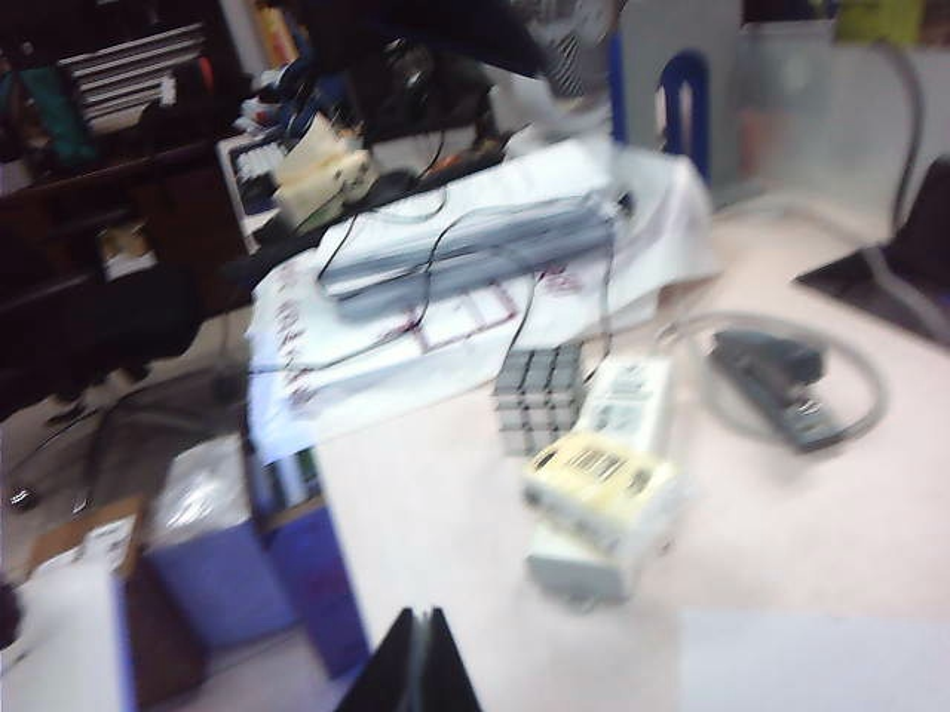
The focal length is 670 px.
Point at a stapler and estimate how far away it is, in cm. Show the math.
Pixel: (774, 370)
Edges: (740, 329), (842, 437)
Span in pixels = √((842 - 740)² + (437 - 329)²) = 149 px
True span ≈ 10.3 cm
Depth = focal length · true span / span in pixels = 670 · 10.3 / 149 = 46.3 cm
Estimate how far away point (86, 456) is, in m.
2.12
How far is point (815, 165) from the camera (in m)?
0.75
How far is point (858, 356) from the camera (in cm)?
51.3
